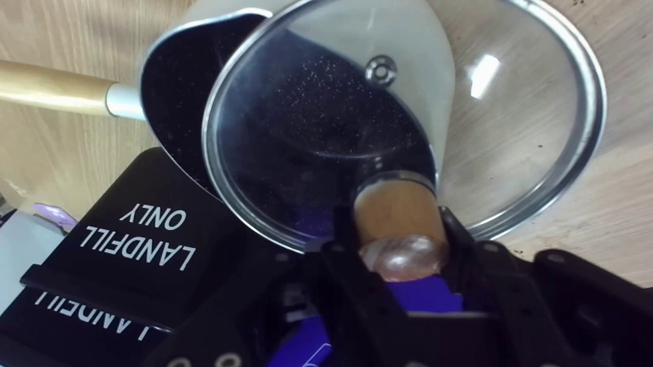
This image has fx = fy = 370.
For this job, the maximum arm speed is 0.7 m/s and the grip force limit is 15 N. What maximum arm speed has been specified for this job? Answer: 0.7 m/s
Depth of point x=117, y=173 from the viewer, in millimeters? A rough figure will do. Answer: It's 492 mm away.
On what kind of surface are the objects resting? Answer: A light wood-grain surface.
Tell me the distance from the viewpoint to the wooden knob seen at x=401, y=212. Use millimeters. A rough figure will do. Answer: About 147 mm from the camera.
Is point x=330, y=256 nearer the camera than point x=330, y=91 is? Answer: Yes.
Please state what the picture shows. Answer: A dark gripper holds a glass lid by its knob above a pan with a dark interior, beside a black container labelled for landfill.
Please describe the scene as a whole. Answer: A black gripper at the bottom of the view grasps the wooden knob of a transparent lid with a metal rim. Beneath the lid is a light-coloured pan with a dark, speckled interior and a wooden handle extending to the left. At the lower left is a black object bearing white lettering that appears upside down, and the surface below has a light wood grain.
